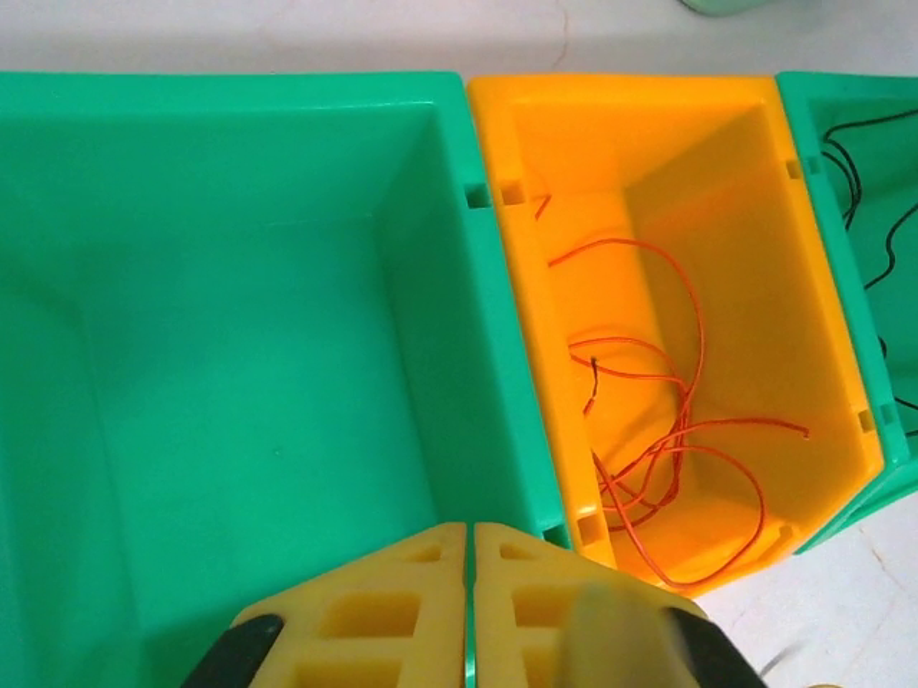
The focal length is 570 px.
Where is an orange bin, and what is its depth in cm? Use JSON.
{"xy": [683, 165], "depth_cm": 22.3}
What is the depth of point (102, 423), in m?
0.17
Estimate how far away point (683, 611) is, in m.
0.06
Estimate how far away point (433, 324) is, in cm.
17.2
